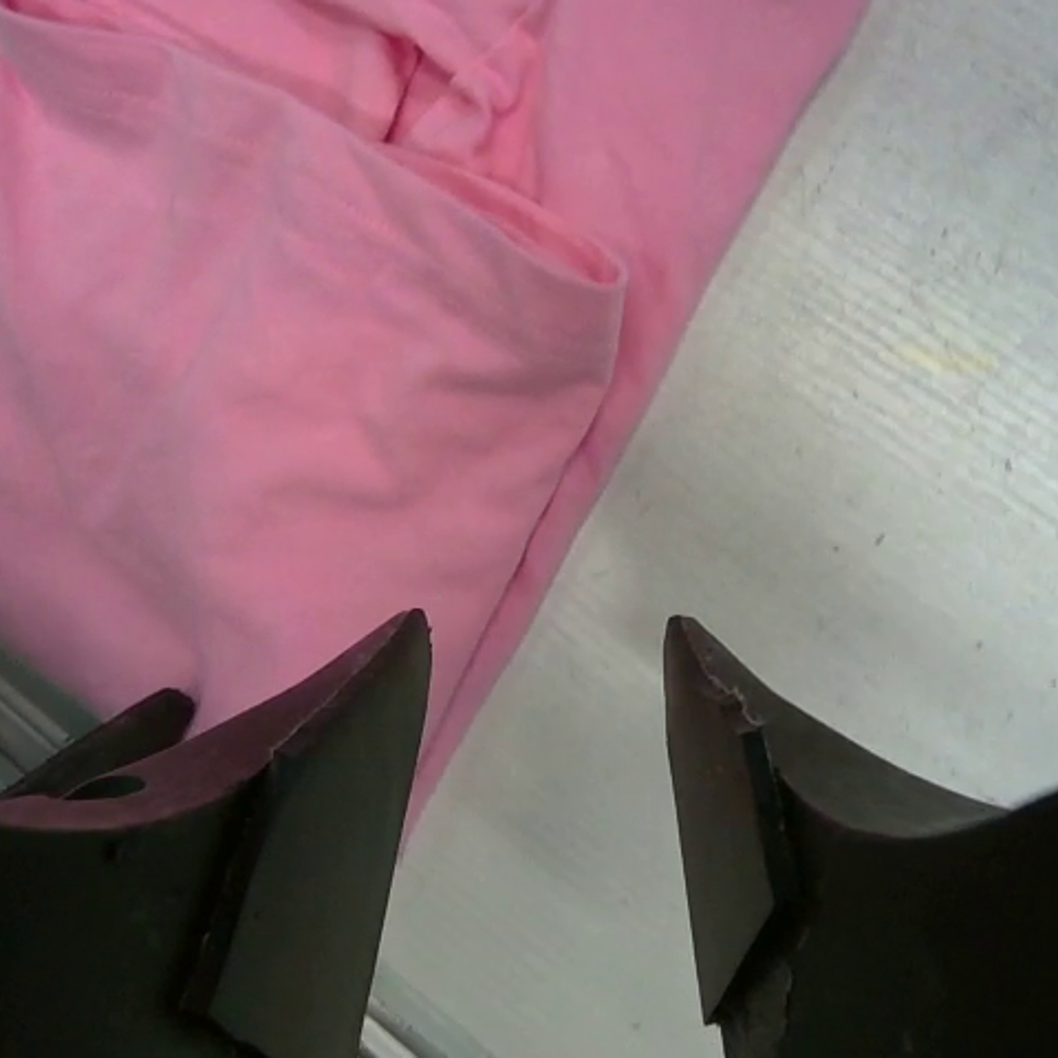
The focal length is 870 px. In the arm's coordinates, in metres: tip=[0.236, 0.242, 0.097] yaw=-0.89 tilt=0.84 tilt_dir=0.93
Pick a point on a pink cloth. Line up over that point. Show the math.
Pink cloth: pixel (303, 298)
Spot straight below the gripper: (638, 580)
Offset right in the image ≈ -0.081 m
Offset up in the image ≈ 0.070 m
Image right, in the arm's axes = (cos(yaw), sin(yaw)) = (cos(-0.89), sin(-0.89)) = (0.629, -0.777)
Image up, in the arm's axes = (-sin(yaw), cos(yaw)) = (0.777, 0.629)
Move = offset right × image right + offset up × image up = -0.081 × (0.629, -0.777) + 0.070 × (0.777, 0.629) = (0.003, 0.107) m
New position = tip + move = (0.236, 0.242) + (0.003, 0.107) = (0.239, 0.349) m
Length of the move = √(0.003² + 0.107²) = 0.107 m
Lined up before the move (within 0.02 m)? 0.107 ≥ 0.02, so no
